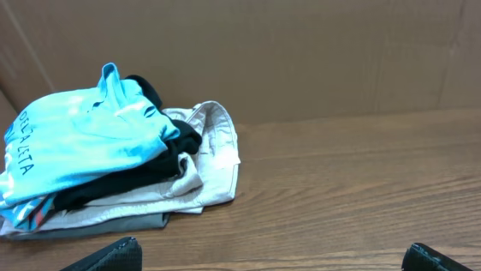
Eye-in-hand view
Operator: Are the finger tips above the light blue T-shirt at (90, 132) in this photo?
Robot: No.
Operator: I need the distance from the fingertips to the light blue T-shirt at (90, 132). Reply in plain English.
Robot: The gap from the gripper tips to the light blue T-shirt at (90, 132) is around 34.5 centimetres.
